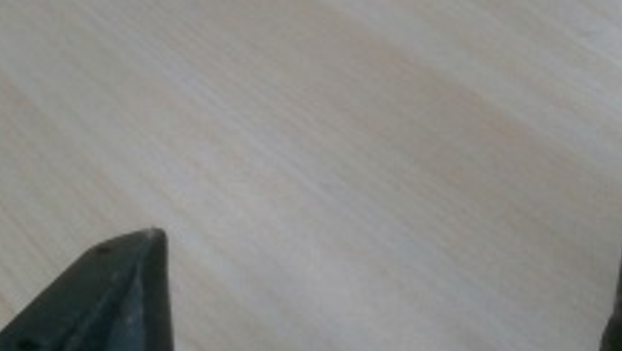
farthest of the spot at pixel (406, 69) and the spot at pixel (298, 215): spot at pixel (406, 69)
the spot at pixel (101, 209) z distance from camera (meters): 0.15
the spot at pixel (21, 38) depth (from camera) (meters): 0.19
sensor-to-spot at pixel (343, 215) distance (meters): 0.15
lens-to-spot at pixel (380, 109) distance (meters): 0.16
